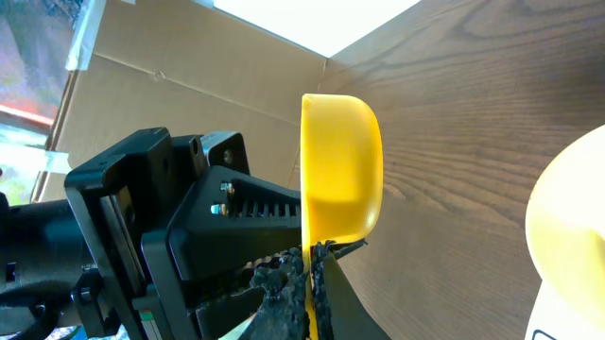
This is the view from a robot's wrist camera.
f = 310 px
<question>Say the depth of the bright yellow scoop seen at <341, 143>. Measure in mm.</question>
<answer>99 mm.</answer>
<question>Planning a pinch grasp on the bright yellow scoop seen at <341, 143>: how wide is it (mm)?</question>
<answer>27 mm.</answer>
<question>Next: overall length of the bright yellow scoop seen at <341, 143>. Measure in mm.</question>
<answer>50 mm.</answer>
